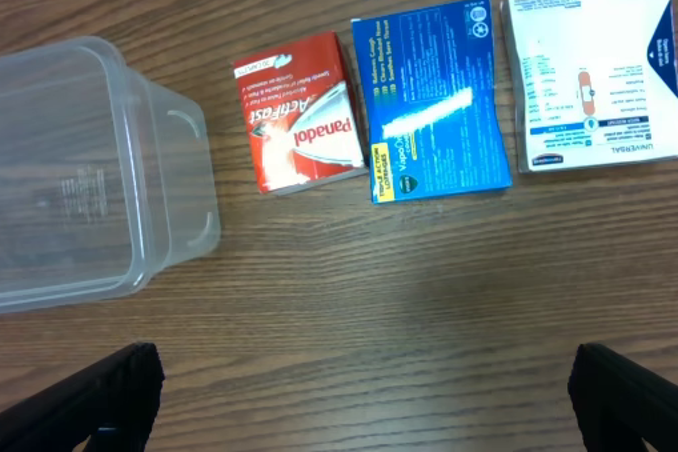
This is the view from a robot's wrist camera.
Is the blue box at (426, 102) small enough across to fit a 2 inches opening?
Options: Yes | No
No
how long the blue box at (426, 102) in real life
Options: 4.4 inches | 9.1 inches
4.4 inches
The white box at (593, 70) and the red Panadol box at (303, 130): which is further from the camera?
Options: the red Panadol box | the white box
the red Panadol box
